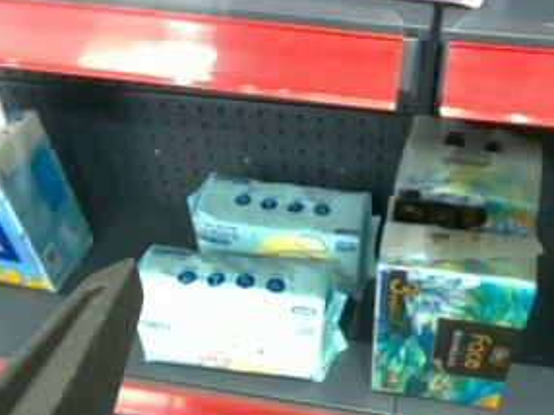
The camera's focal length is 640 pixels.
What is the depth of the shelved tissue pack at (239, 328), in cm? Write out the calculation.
Physical span ~ 11.7 cm
Opposite edges: (235, 370), (248, 256)
Span in the image = sqrt((248 - 235)**2 + (370 - 256)**2) = 115 px
Distance from the camera = focal length * physical span / span in the image = 640 * 11.7 / 115 = 65.1 cm
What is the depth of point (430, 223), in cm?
54.9
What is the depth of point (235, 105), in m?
0.728
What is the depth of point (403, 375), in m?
0.628
